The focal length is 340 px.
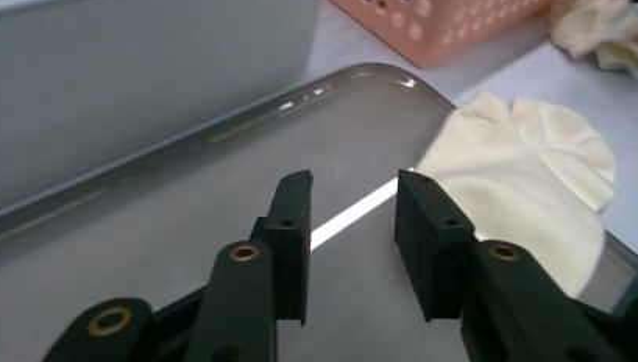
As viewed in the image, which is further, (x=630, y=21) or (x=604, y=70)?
(x=604, y=70)

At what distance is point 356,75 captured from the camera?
0.653 feet

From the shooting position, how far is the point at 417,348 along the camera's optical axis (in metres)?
0.124

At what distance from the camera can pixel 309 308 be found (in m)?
0.128

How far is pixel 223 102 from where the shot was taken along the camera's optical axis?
0.166 metres

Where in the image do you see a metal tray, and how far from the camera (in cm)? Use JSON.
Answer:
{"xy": [145, 227], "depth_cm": 13.8}

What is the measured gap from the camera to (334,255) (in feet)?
0.463

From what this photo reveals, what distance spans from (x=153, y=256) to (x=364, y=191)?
9.4 centimetres

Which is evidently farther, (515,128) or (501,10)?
(501,10)

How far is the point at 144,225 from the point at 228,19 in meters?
0.089

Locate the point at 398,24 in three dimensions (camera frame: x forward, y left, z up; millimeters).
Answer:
(209, -49, 98)

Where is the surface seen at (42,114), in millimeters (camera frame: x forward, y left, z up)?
(112, 93, 22)

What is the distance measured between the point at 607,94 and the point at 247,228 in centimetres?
25.2

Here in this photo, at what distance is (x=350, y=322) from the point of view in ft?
0.416

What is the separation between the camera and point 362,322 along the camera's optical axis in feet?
0.418

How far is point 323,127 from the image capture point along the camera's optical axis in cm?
17.9

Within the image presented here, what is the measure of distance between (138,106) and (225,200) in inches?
2.03

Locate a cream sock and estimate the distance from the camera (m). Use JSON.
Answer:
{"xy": [528, 172], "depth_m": 0.157}

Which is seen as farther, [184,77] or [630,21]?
[630,21]
